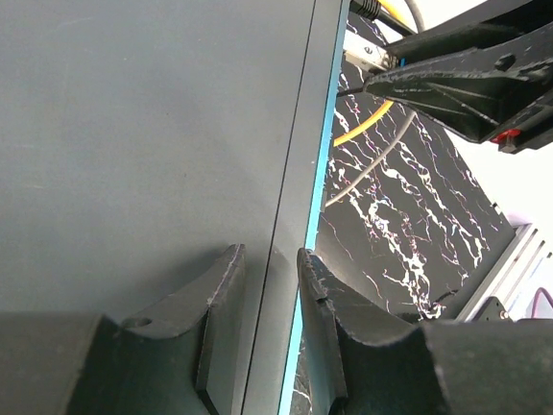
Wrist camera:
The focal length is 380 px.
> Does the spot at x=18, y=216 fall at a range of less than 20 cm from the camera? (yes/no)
yes
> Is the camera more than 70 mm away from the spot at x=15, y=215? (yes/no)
yes
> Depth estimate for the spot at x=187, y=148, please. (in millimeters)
155 mm
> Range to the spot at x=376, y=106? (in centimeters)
65.5 cm
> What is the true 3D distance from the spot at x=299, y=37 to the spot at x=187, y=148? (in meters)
0.085 m
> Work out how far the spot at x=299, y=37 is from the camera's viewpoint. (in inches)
7.4 in
